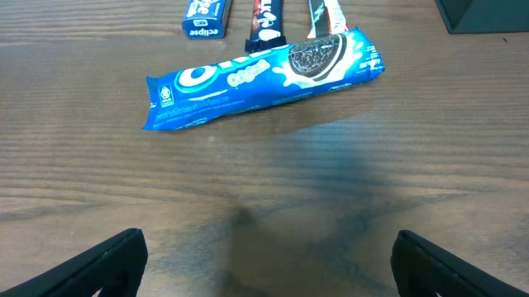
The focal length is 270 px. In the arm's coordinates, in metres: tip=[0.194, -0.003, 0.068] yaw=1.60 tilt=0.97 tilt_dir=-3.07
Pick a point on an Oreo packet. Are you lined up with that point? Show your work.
Oreo packet: at (291, 73)
Going straight down, the gripper lands at: (272, 267)
Offset right in the picture ~ 0.016 m
Offset up in the picture ~ 0.125 m
Picture right, in the arm's axes = (cos(yaw), sin(yaw)) = (cos(1.60), sin(1.60)) = (-0.029, 1.000)
Picture up, in the arm's axes = (-sin(yaw), cos(yaw)) = (-1.000, -0.029)
Move = offset right * picture right + offset up * picture up = 0.016 * (-0.029, 1.000) + 0.125 * (-1.000, -0.029) = (-0.125, 0.012) m
Goal = tip + move = (0.194, -0.003) + (-0.125, 0.012) = (0.069, 0.009) m
Length of the move = sqrt((-0.125)**2 + 0.012**2) = 0.126 m
Lined up (within 0.02 m)? 0.126 >= 0.02, so no
